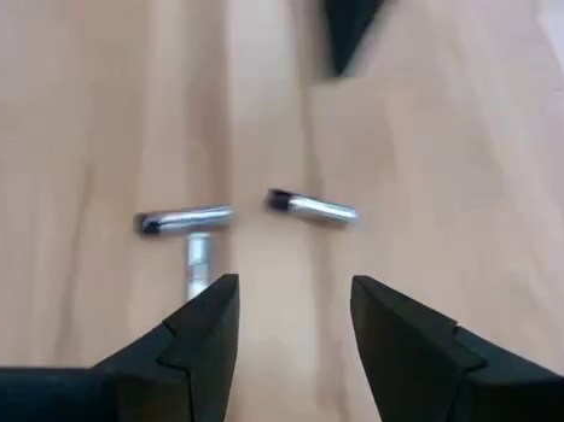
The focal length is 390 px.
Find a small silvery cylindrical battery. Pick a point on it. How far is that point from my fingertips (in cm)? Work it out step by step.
Where the fingertips would meet: pixel (298, 285), depth ≈ 10.9 cm
Small silvery cylindrical battery: pixel (289, 203), depth ≈ 19.3 cm
Ahead = object depth - fingertip depth = 19.3 - 10.9 = 8.4 cm
Right of the fingertips ≈ 0.3 cm
Down from the fingertips ≈ -2.6 cm
Straight-line distance = √(ahead² + right² + down²) = √(8.4² + 0.3² + (-2.6)²) = 8.8 cm
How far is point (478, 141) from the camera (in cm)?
23.4
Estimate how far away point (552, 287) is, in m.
0.202
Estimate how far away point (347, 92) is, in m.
0.236
